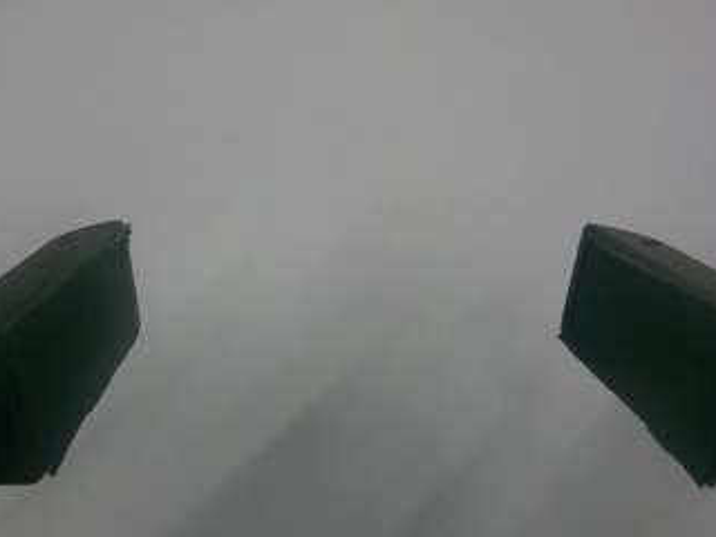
The point at x=363, y=240 has a depth from the camera of 17 centimetres.
Of the point at x=603, y=459 and the point at x=52, y=137, the one sitting further away is the point at x=52, y=137.
Relative to the camera, the point at x=229, y=36 is deeper than the point at x=379, y=417 by 12 centimetres.
